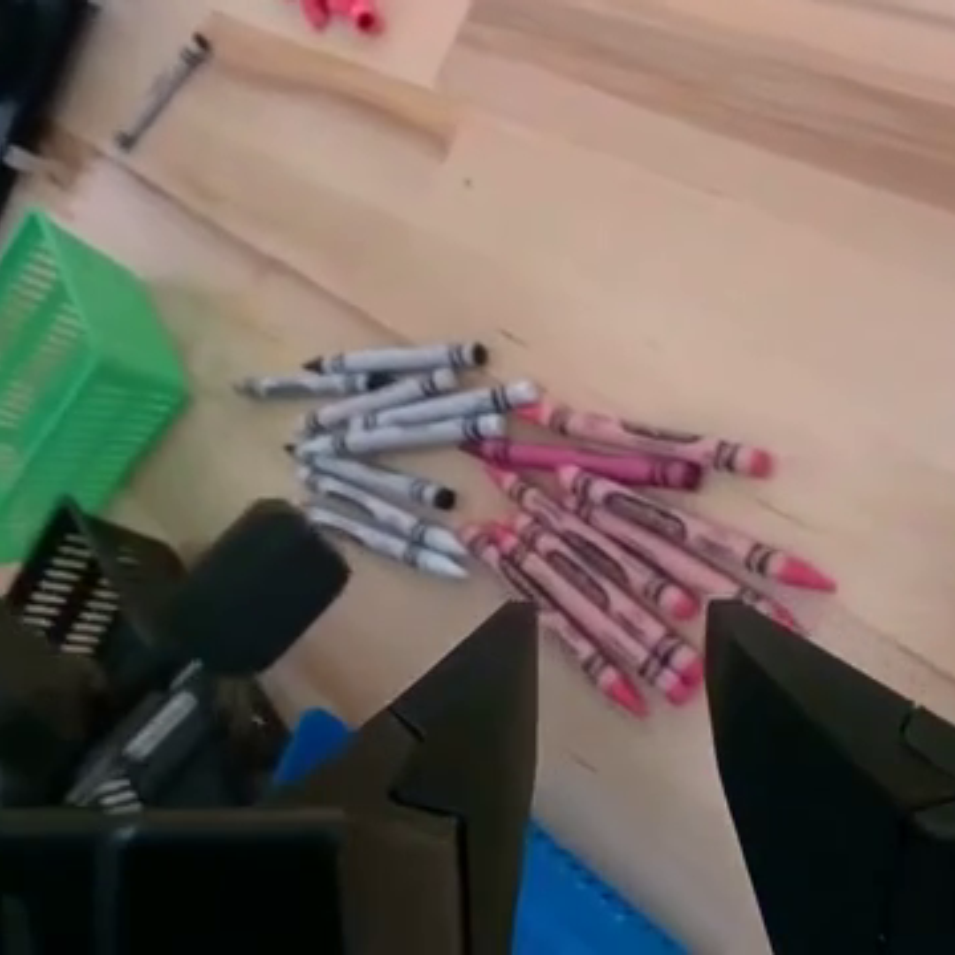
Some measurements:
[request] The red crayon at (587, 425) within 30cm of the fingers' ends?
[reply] Yes.
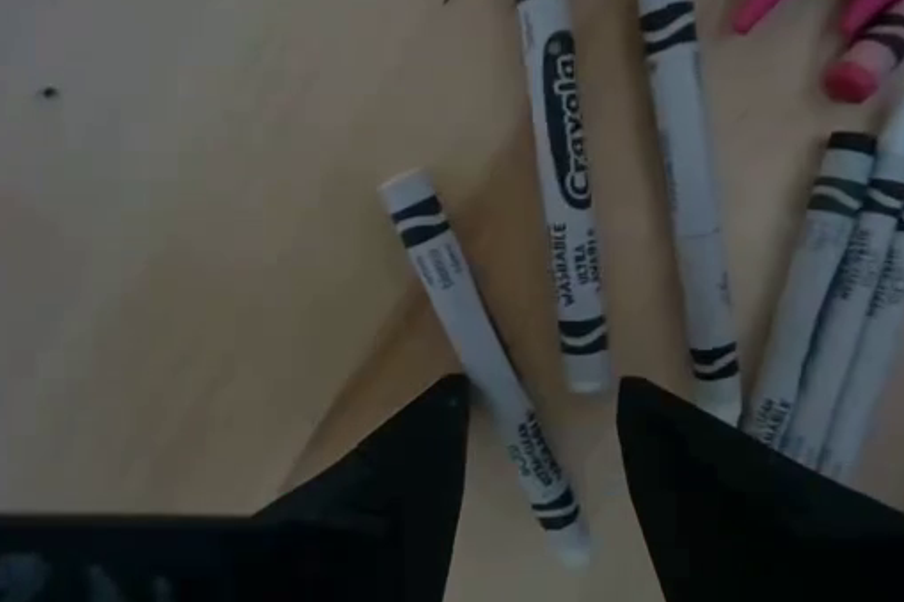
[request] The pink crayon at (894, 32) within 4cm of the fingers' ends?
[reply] No.
